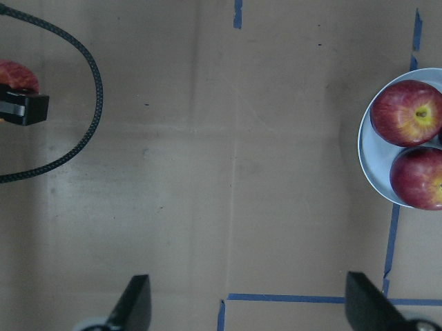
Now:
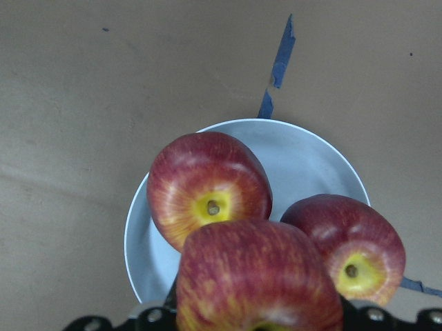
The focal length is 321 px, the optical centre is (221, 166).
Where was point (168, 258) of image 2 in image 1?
[377, 161]
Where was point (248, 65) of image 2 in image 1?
[399, 42]
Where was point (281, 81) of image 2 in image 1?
[419, 47]
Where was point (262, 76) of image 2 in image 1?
[407, 46]
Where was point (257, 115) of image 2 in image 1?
[409, 69]
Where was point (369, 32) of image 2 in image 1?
out of view
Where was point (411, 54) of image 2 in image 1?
out of view
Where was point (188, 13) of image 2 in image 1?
[361, 24]
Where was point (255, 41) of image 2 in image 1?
[400, 28]
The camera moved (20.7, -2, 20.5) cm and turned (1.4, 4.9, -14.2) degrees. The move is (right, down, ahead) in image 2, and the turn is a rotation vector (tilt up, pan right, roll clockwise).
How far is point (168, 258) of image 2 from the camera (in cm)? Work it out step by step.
Match in image 1: (377, 161)
Lens distortion: small
Corrected for the turn = (377, 161) rotated by (-1.4, -4.9, 14.2) degrees = (340, 203)
Disparity in x = 340 − 168 = 172 px
Pixels from centre = 340 − 221 = 119 px
Depth = (focal length × move right − pixels from centre × move ahead) ÷ disparity = (321 × 20.7 − 119 × 20.5) ÷ 172 = (6644.7 − 2439.5) ÷ 172 = 4205.2 ÷ 172 = 24.4 cm
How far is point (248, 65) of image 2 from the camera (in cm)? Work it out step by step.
Match in image 1: (399, 42)
Lens distortion: small
Corrected for the turn = (399, 42) rotated by (-1.4, -4.9, 14.2) degrees = (386, 98)
Disparity in x = 386 − 248 = 138 px
Pixels from centre = 386 − 221 = 165 px
Depth = (focal length × move right − pixels from centre × move ahead) ÷ disparity = (321 × 20.7 − 165 × 20.5) ÷ 138 = (6644.7 − 3382.5) ÷ 138 = 3262.2 ÷ 138 = 23.6 cm
